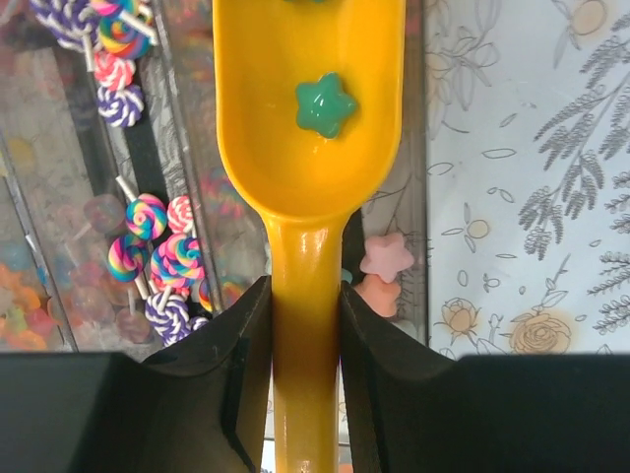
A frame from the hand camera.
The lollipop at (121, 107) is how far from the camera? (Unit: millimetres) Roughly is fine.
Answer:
192 millimeters
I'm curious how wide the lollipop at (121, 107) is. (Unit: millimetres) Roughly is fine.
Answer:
17 millimeters
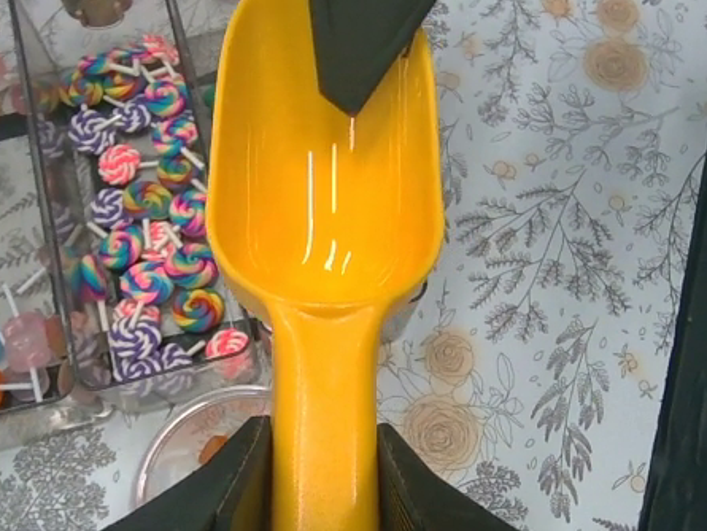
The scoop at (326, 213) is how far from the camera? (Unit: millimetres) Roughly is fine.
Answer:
172 millimeters
